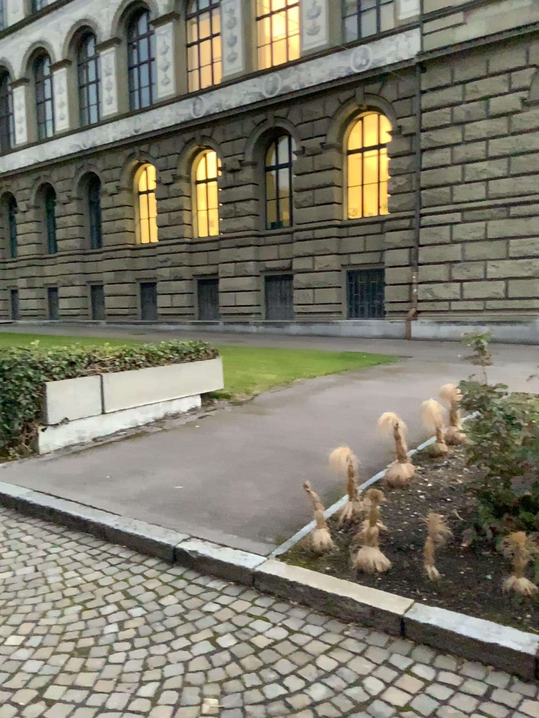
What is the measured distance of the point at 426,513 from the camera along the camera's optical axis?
346cm

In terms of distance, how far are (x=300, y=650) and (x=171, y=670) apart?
554mm

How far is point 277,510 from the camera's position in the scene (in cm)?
400

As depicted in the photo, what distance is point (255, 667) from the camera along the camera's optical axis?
8.13 feet

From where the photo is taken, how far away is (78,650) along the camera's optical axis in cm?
264

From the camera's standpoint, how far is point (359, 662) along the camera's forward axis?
249 centimetres

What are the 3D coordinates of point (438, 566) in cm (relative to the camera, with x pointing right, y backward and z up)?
(86, -303, -110)

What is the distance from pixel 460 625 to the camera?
256cm

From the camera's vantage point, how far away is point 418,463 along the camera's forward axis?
4.41 m

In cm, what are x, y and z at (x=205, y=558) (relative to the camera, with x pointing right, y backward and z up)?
(-37, -343, -120)

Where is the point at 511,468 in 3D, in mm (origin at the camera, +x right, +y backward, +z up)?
(1291, -3160, -625)

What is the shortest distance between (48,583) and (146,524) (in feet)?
2.34

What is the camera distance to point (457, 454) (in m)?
4.32

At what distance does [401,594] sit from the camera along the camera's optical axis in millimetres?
2834

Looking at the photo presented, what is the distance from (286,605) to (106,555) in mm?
1274
